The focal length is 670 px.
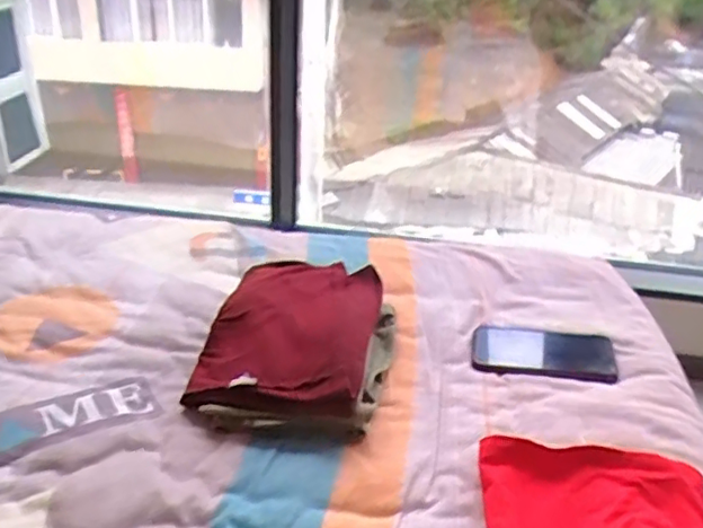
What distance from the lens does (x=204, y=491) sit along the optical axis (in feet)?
1.95

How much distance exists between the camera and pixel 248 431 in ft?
2.14

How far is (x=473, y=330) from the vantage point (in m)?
0.83

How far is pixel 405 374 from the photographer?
75.0cm

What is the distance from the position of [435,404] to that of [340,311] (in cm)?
14.7

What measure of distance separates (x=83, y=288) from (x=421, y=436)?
0.49m

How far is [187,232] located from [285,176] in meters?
0.67

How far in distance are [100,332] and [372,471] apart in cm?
38.7

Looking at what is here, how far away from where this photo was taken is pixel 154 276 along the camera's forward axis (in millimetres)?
913

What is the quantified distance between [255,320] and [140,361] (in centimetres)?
14.3

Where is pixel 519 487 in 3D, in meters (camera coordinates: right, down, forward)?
(0.148, 0.197, 0.588)

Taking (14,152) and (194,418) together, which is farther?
(14,152)

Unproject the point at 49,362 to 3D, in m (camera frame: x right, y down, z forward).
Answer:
(-0.344, 0.112, 0.760)

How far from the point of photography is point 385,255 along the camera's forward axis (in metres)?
0.99

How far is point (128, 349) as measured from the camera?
0.78 metres

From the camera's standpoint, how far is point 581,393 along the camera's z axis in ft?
2.37

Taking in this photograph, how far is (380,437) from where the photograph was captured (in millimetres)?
664

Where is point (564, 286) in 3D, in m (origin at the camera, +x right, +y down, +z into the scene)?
(0.291, 0.030, 0.912)

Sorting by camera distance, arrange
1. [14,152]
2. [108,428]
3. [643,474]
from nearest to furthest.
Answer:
[643,474], [108,428], [14,152]

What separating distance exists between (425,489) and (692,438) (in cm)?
27.8

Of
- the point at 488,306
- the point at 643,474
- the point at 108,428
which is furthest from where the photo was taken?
the point at 488,306

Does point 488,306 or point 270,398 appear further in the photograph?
point 488,306

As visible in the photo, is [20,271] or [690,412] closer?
[690,412]
